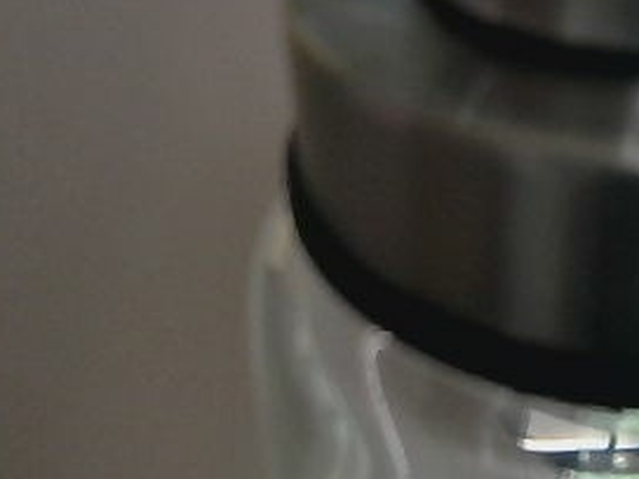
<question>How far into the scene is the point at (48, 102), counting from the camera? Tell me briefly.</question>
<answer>Roughly 46.8 cm.</answer>
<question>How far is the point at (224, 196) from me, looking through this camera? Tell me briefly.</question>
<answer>57.6 cm or so.</answer>
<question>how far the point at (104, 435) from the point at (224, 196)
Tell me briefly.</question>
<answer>Around 15.2 cm, point to point.</answer>
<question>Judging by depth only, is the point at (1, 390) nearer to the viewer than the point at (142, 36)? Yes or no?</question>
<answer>yes</answer>
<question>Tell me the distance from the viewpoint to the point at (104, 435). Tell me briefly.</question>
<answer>Looks like 47.2 cm.</answer>
